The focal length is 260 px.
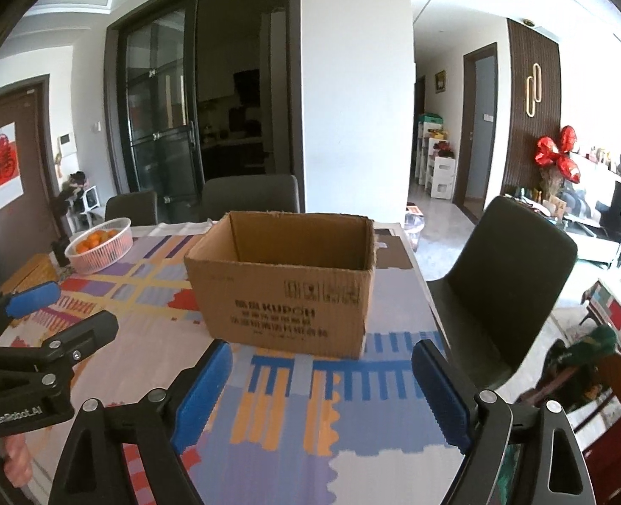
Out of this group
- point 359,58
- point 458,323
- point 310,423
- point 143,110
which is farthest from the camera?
point 143,110

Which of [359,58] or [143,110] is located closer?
[359,58]

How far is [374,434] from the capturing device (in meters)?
0.230

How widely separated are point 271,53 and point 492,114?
8.434 ft

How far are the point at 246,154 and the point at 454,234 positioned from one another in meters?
2.711

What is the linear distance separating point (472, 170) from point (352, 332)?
3.468 m

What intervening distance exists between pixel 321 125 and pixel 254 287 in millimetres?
1219

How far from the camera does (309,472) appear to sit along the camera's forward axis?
19.6cm

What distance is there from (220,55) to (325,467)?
3.949 meters

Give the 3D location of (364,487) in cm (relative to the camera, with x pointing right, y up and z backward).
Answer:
(5.0, -23.1, -17.6)

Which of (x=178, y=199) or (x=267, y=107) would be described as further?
(x=178, y=199)

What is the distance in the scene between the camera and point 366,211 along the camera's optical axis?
1.481 metres

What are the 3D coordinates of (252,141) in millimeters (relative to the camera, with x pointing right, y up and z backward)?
(-779, 1467, -3180)

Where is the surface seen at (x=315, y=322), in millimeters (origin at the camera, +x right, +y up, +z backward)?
(5, -81, -298)

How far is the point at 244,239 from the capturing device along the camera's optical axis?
42.8 centimetres

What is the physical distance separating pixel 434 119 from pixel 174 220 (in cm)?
367.9

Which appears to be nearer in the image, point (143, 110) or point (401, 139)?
point (401, 139)

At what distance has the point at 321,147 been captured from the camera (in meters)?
1.331

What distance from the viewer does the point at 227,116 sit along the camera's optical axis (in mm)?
3219

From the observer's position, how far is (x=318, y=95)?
3.899 feet

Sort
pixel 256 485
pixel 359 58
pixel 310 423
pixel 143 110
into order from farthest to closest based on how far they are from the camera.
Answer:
pixel 143 110, pixel 359 58, pixel 310 423, pixel 256 485

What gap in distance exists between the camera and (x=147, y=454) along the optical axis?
0.140 feet

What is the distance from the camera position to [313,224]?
0.390m
